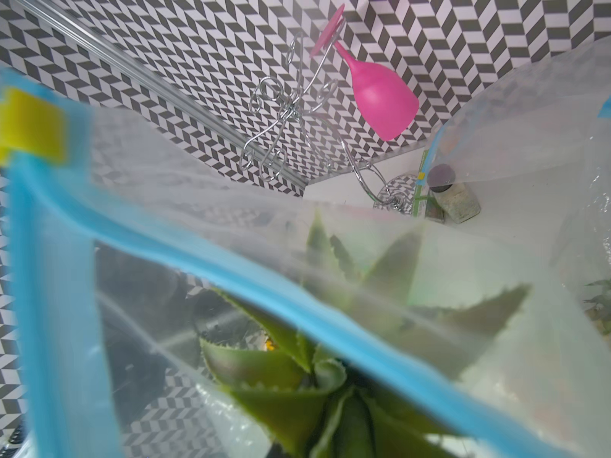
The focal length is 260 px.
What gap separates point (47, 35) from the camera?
0.616m

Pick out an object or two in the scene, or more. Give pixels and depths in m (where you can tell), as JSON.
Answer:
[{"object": "jar", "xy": [457, 194], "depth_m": 0.417}, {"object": "crown leaves", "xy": [286, 400]}]

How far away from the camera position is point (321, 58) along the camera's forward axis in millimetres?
511

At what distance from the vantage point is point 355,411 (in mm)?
70

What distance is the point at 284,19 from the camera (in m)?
0.471

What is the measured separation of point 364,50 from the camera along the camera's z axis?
0.464 metres

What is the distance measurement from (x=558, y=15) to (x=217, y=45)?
586 mm

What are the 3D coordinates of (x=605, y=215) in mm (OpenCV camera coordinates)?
(376, -16, 287)

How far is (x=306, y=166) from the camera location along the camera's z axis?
85.6cm

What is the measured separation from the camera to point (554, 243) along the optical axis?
12.76 inches

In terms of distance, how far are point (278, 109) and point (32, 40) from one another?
20.00 inches

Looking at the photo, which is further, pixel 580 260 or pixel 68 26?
pixel 68 26

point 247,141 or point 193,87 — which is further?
point 247,141

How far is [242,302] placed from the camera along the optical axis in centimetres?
9.9

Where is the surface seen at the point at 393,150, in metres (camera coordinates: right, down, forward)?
(0.235, -0.192, 0.662)

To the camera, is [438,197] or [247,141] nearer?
[438,197]

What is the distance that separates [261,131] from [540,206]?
0.687 m

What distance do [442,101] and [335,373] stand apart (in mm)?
576
